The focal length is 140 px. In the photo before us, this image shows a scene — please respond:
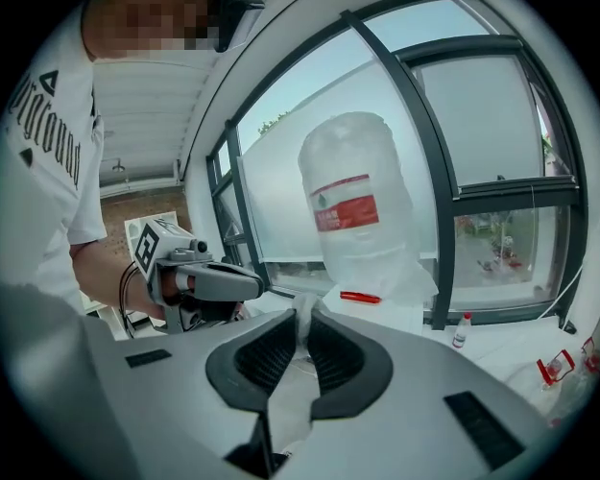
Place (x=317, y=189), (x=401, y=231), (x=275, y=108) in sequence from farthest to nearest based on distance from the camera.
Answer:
1. (x=275, y=108)
2. (x=317, y=189)
3. (x=401, y=231)

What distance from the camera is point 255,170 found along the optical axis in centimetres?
138.3

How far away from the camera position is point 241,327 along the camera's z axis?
74mm

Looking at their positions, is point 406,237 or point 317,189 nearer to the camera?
point 406,237

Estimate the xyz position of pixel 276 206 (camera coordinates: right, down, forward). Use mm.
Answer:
(-223, -307, 1313)

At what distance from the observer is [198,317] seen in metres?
0.175

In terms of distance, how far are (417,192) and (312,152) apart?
2.097 feet

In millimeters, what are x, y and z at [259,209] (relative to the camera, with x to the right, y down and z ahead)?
(-428, -321, 1488)

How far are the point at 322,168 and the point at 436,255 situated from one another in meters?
0.779

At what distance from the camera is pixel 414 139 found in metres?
0.529

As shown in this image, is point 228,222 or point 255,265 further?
point 228,222

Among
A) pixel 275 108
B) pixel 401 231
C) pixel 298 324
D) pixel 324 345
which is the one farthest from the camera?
pixel 275 108

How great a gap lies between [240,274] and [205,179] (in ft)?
8.670

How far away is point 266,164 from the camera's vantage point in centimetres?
125.7

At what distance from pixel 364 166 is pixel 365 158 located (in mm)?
17

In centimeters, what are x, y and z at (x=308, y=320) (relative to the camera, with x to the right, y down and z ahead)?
(0.6, 5.9, 9.9)

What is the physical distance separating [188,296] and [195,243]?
80 mm

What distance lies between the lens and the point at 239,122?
141.4cm

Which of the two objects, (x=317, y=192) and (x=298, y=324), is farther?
(x=317, y=192)

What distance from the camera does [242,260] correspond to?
2.219 m

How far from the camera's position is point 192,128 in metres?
1.451

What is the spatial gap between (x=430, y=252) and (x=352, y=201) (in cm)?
71.0

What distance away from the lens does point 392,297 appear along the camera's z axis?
0.941ft
